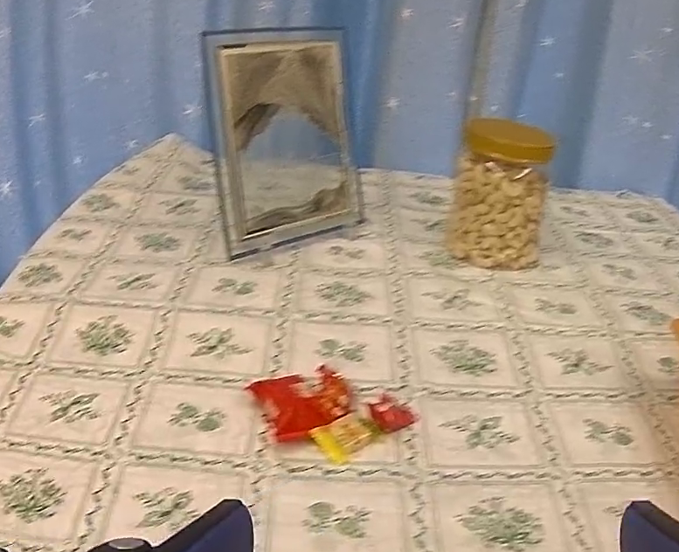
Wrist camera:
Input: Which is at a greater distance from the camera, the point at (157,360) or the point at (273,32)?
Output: the point at (273,32)
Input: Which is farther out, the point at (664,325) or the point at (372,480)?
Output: the point at (664,325)
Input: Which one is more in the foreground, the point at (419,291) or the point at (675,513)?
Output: the point at (675,513)
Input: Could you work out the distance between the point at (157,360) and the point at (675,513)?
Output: about 15.9 in
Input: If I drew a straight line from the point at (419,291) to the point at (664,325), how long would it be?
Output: about 9.7 in
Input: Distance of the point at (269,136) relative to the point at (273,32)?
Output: about 4.2 in
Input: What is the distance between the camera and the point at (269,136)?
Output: about 25.0 in
